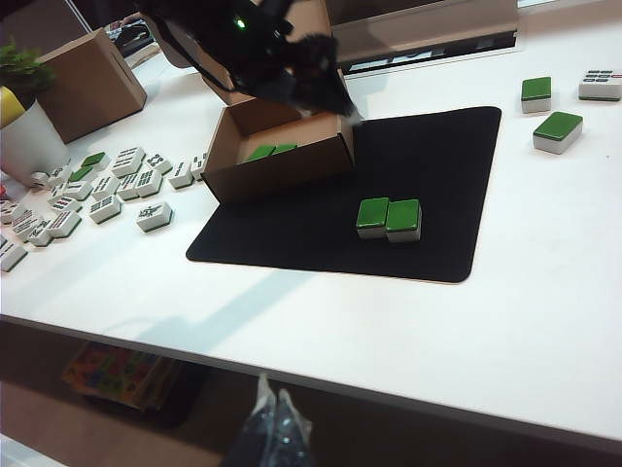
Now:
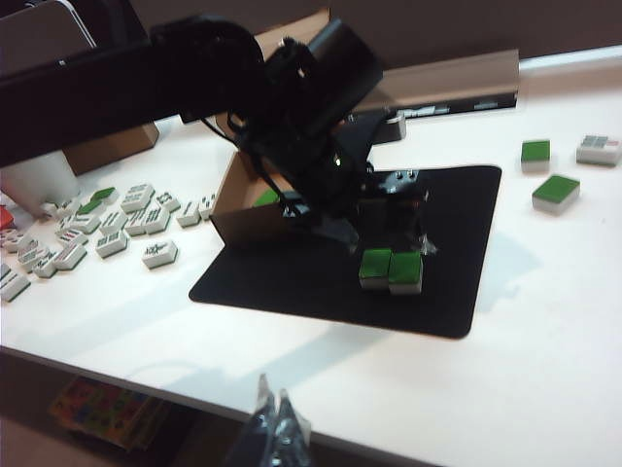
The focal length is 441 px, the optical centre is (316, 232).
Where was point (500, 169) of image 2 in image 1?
[499, 109]
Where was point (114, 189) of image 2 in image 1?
[104, 154]
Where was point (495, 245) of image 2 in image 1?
[494, 188]
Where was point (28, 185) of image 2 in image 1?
[17, 154]
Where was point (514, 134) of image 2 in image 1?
[514, 74]
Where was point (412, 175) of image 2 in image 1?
moved
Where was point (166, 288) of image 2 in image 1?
[162, 249]
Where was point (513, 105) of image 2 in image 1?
[512, 44]
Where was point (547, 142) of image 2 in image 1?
[548, 78]
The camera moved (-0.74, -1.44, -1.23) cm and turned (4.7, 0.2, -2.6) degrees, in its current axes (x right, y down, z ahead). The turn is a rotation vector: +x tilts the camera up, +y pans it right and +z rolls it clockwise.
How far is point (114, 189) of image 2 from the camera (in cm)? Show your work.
In image 1: (104, 154)
Lens distortion: small
Without the rotation = (104, 154) rotated by (-4.7, -0.2, 2.6) degrees = (108, 181)
Shift in y = 181 − 189 = -8 px, too small to triangulate
Depth ≈ 90.2 cm
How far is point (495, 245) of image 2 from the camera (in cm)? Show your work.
In image 1: (494, 188)
Lens distortion: small
Without the rotation = (494, 188) rotated by (-4.7, -0.2, 2.6) degrees = (492, 232)
Shift in y = 232 − 245 = -13 px
Pixels from centre = 232 − 232 = 0 px
Depth = (focal length × move down − pixels from centre × move ahead) ÷ shift = (441 × (-1.44) − 0 × (-1.23)) ÷ (-13) = (-635.04 − 0) ÷ (-13) = -635.04 ÷ (-13) = 48.8 cm
